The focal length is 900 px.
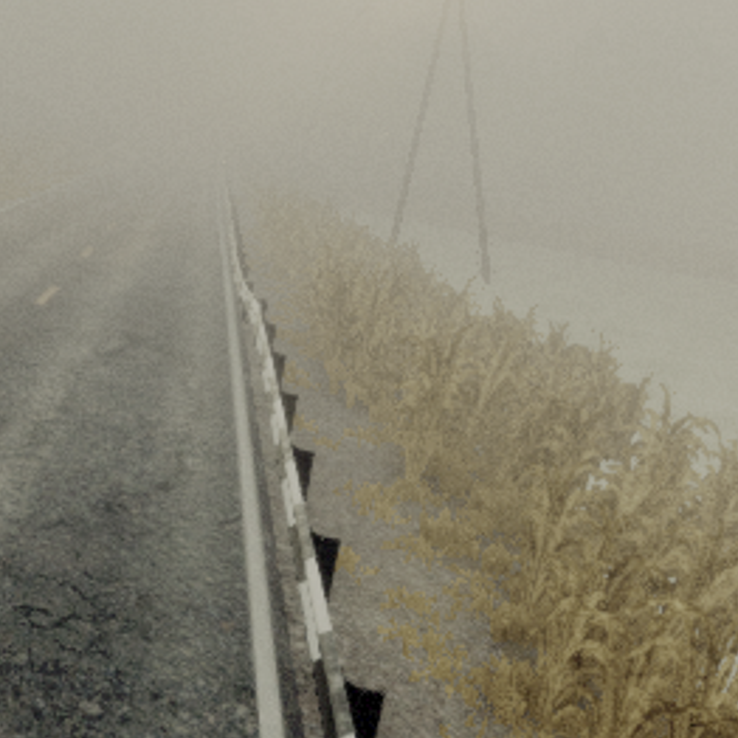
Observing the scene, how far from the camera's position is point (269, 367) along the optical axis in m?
12.0

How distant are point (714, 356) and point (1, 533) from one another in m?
27.5

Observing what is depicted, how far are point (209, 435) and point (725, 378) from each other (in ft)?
66.2

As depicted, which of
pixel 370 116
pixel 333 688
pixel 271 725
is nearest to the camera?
pixel 333 688

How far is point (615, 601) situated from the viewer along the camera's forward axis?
7310 millimetres

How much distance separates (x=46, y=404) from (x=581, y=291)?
113 ft

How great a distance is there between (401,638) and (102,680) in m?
2.85

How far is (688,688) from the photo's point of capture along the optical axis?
6030 millimetres

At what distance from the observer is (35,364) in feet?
40.2

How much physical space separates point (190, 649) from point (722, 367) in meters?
25.6

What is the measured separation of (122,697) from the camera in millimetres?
5936

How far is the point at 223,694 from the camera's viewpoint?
6.32m

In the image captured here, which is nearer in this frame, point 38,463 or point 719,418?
point 38,463

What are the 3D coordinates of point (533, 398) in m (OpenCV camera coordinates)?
(2.43, 0.44, 14.53)

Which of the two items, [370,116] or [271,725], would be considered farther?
[370,116]

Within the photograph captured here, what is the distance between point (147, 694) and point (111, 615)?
959 millimetres

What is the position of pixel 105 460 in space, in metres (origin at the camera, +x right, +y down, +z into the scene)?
(-2.93, 1.01, 9.63)

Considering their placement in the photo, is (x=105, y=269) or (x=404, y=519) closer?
(x=404, y=519)

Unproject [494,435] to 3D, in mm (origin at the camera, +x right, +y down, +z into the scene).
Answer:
(1722, 955, 13677)

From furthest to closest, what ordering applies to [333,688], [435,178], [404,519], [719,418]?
1. [435,178]
2. [719,418]
3. [404,519]
4. [333,688]
